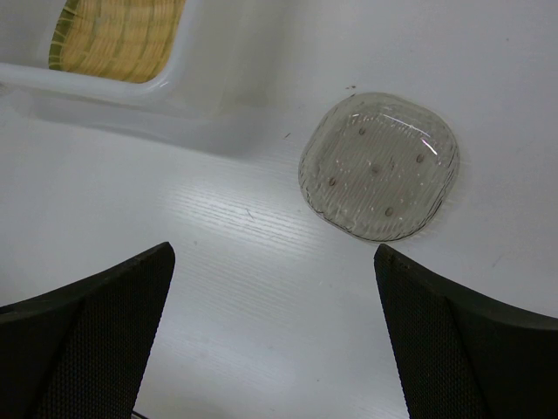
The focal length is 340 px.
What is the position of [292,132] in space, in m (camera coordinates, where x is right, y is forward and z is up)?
(0.006, 0.382, 0.083)

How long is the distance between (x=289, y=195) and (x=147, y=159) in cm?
19.2

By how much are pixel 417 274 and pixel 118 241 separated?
399 millimetres

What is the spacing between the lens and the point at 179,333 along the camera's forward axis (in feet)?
1.233

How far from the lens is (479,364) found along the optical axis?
0.067 metres

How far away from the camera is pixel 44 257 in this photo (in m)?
0.443

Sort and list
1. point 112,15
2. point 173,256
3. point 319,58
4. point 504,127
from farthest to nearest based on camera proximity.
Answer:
point 112,15 > point 319,58 > point 504,127 > point 173,256

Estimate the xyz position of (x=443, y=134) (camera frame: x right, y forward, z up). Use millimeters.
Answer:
(155, 338, 72)

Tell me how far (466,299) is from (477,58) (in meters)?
0.346

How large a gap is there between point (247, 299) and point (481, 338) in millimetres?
315

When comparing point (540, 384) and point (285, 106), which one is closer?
point (540, 384)

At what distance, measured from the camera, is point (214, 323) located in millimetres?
368

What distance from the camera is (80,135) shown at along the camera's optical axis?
46.3 cm

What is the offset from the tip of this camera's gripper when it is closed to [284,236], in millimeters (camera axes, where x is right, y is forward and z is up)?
(4, 215, -13)

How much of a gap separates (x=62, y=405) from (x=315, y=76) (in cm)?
37.4

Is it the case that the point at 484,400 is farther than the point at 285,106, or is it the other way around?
the point at 285,106

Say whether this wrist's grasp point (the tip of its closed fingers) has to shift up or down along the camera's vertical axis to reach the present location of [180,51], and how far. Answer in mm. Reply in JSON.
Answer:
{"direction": "up", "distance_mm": 150}

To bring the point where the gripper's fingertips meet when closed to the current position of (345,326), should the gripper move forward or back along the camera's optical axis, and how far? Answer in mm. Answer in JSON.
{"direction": "forward", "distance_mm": 183}

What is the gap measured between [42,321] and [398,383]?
318 millimetres

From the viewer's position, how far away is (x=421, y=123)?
346mm

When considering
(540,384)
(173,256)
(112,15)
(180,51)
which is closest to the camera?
(540,384)

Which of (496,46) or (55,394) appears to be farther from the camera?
(496,46)

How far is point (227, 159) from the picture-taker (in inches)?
15.64

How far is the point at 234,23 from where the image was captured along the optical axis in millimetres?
425

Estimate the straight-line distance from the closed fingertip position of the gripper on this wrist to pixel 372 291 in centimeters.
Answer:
21.2

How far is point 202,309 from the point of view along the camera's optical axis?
1.225ft

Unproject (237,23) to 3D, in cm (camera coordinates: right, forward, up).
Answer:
(-6.2, 42.6, 23.0)
